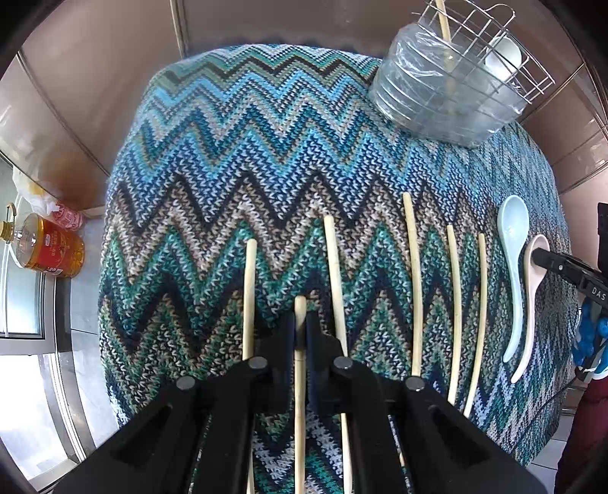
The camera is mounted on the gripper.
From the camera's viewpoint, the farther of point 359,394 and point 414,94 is point 414,94.
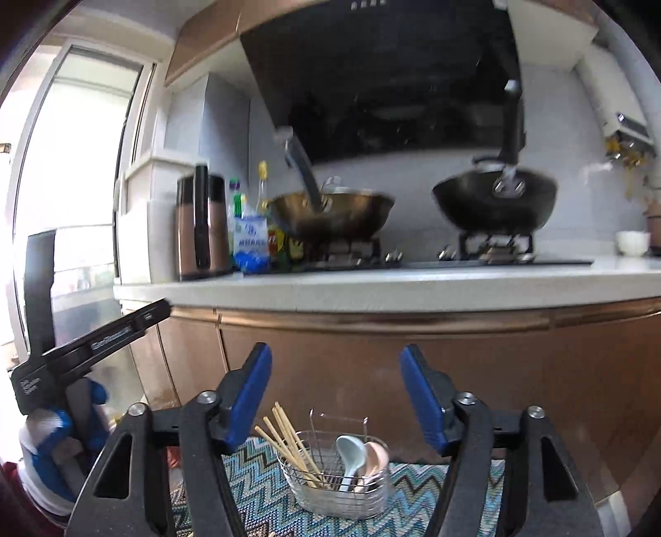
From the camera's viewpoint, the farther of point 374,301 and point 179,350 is point 179,350.
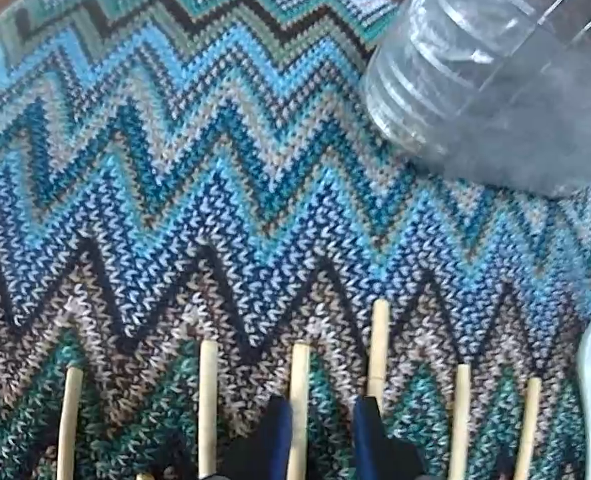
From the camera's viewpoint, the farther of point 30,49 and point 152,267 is point 30,49.
